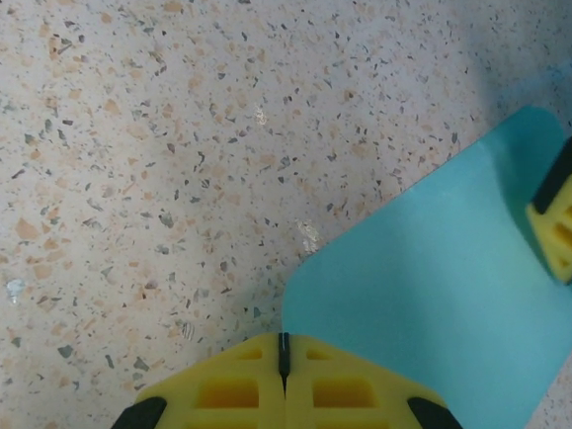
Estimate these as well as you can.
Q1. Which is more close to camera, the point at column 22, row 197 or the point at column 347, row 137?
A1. the point at column 22, row 197

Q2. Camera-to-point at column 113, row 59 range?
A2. 10.6 centimeters

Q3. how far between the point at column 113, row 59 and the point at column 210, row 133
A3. 3.3 centimeters

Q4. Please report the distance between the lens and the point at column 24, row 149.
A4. 9.4 centimeters

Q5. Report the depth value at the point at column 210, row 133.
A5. 11.5 centimeters

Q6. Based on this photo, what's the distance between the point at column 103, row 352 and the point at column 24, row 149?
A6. 5.4 centimeters

